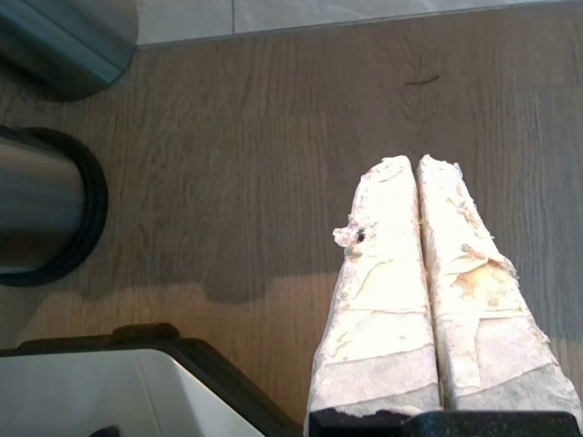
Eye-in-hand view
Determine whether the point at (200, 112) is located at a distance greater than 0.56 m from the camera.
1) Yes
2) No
1
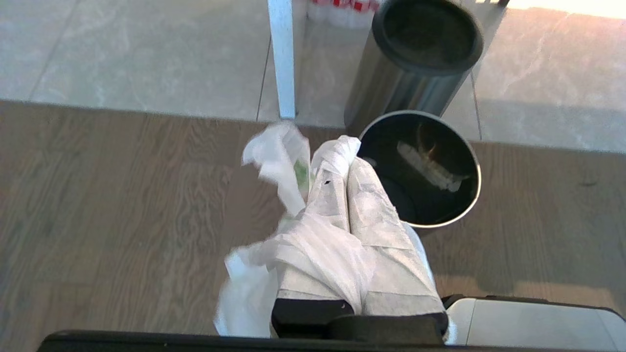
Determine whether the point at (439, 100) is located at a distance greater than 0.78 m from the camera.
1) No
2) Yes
1
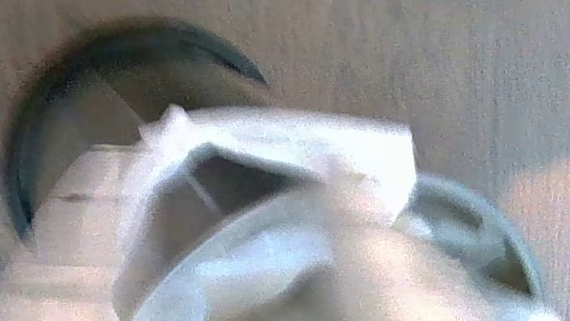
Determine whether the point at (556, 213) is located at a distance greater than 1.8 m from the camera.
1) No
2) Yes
1
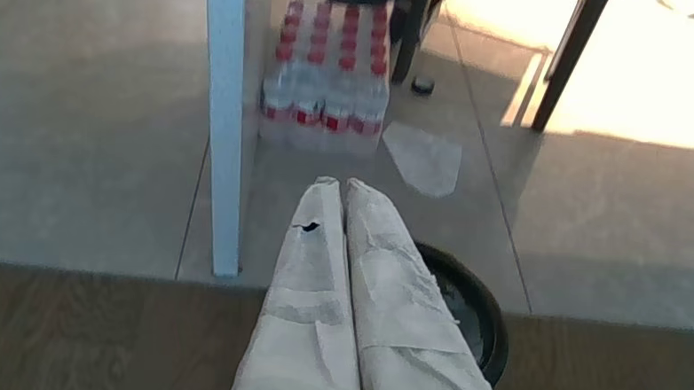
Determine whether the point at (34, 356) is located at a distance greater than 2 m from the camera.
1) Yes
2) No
2
